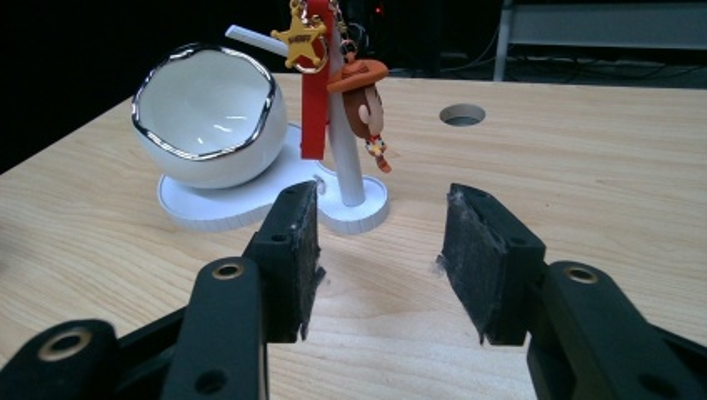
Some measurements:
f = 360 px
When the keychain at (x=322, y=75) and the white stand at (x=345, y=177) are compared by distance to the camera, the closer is the keychain.
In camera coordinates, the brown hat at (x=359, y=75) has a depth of 198 millimetres.
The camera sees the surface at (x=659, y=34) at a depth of 1245 millimetres.
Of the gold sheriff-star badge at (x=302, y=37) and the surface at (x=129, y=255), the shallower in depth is the gold sheriff-star badge at (x=302, y=37).
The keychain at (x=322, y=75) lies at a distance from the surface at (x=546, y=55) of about 1952 millimetres.
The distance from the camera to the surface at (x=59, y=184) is 436 millimetres.
